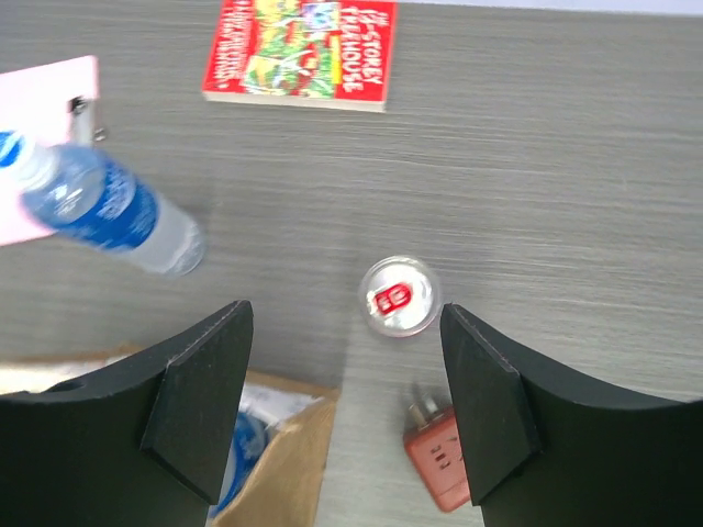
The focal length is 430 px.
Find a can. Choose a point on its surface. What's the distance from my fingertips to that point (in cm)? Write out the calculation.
Where the fingertips would meet: pixel (345, 315), depth ≈ 14.9 cm
Can: pixel (399, 290), depth ≈ 27.4 cm
Forward = object depth - fingertip depth = 27.4 - 14.9 = 12.5 cm
Right of the fingertips ≈ 3.2 cm
Down from the fingertips ≈ -0.1 cm
Distance = sqrt(forward^2 + right^2 + down^2) = sqrt(12.5^2 + 3.2^2 + (-0.1)^2) = 12.9 cm
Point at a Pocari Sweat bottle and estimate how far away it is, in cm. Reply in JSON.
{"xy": [79, 192], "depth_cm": 26.8}
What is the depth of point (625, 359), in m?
0.379
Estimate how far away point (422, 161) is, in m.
0.439
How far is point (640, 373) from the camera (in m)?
0.375
